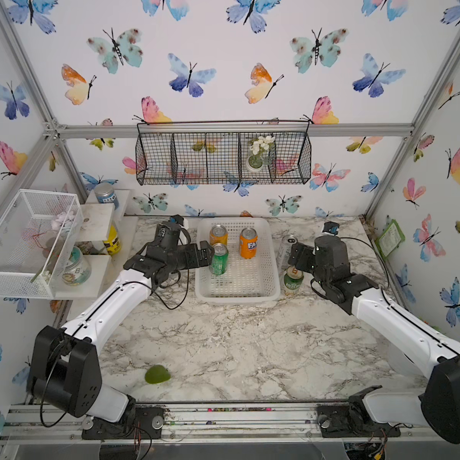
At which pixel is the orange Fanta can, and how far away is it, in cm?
(248, 236), 101.6 cm
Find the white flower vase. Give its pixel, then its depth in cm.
(261, 148), 90.9 cm
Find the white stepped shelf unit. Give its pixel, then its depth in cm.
(119, 216), 102.1 cm
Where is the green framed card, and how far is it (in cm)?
(393, 235), 110.3 cm
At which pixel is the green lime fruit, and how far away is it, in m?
(160, 372), 0.821 m
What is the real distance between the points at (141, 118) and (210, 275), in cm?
58.1
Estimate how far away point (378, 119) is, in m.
0.940
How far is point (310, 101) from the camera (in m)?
0.916
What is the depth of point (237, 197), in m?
1.177
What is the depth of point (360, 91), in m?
0.889
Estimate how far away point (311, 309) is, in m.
0.968
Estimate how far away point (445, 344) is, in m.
0.451
